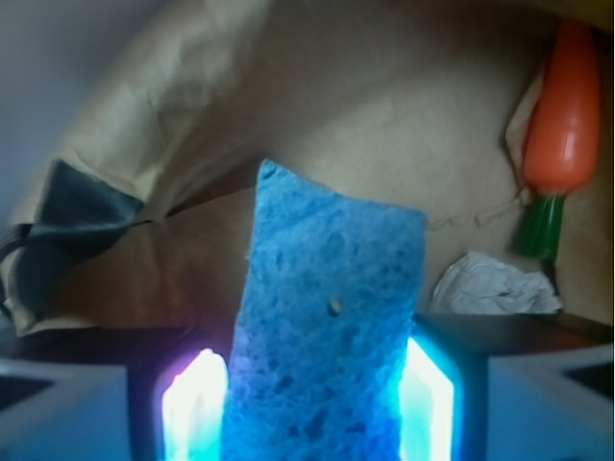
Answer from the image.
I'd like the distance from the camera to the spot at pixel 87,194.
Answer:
Around 7.0 centimeters.
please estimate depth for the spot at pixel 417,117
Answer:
That's 15.5 centimeters.
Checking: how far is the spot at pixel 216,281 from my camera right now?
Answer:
The camera is 18.1 centimeters from the spot at pixel 216,281.
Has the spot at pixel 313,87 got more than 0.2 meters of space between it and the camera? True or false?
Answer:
false
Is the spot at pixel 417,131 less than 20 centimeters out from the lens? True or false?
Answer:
true
